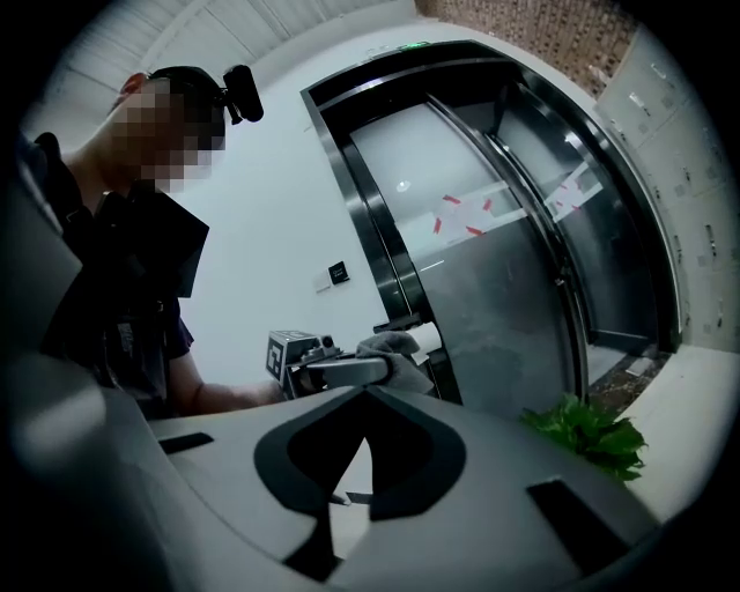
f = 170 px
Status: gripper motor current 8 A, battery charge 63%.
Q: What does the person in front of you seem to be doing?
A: The person seems to be using a hand-held gripper to hold a grey, cloth-like item.
Q: how far away is the steel-framed dark door at column 509, row 265 from the camera in this shot
I need it in centimeters. Roughly is fine.
A: 74 cm.
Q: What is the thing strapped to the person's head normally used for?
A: It looks like a head-mounted camera or lamp, normally used for hands-free recording or lighting.
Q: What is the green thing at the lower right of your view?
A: A leafy green plant
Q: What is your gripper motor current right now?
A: My gripper motor current is 8 A.
